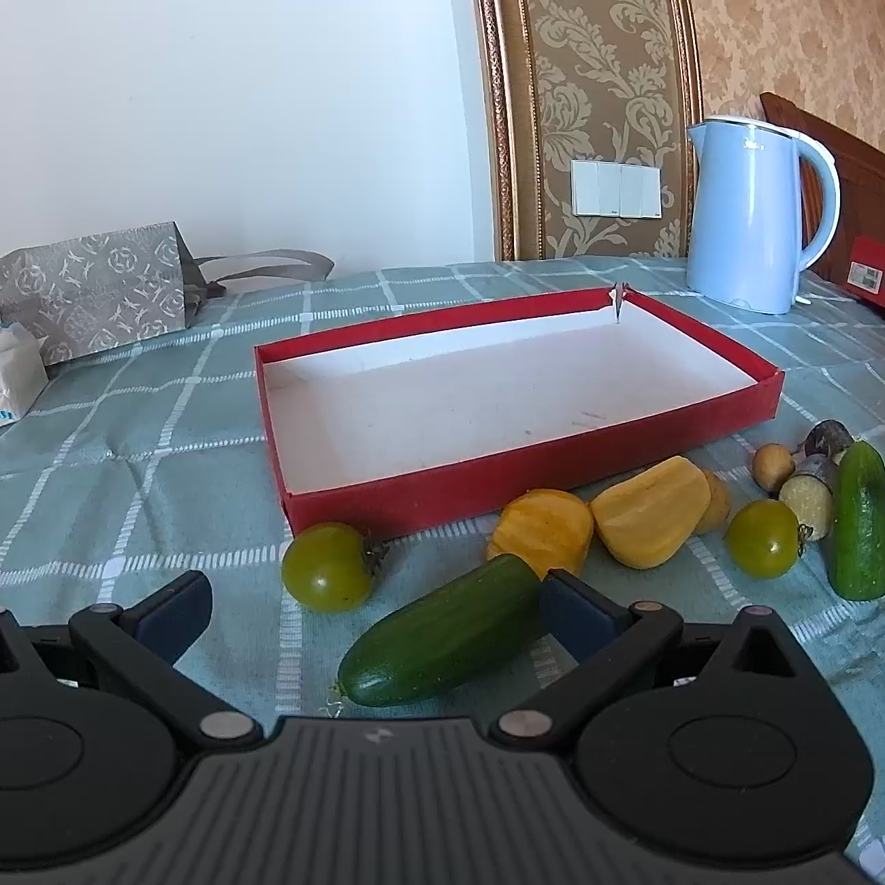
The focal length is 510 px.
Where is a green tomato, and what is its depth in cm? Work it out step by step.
Pixel: (329, 567)
Edge pixels: (288, 547), (372, 589)
Apparent span = √((372 - 288)² + (589 - 547)²) = 94 px
Actual span ≈ 3.5 cm
Distance from the camera = focal length · actual span / apparent span = 510 · 3.5 / 94 = 19.0 cm
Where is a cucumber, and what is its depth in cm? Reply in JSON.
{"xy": [444, 644], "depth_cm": 14.3}
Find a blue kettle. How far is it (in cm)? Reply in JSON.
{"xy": [754, 212], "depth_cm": 41.5}
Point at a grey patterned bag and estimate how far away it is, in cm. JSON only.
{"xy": [77, 297], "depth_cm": 45.4}
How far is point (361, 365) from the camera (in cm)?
36.9
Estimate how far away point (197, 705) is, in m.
0.064
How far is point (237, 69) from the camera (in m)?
0.588
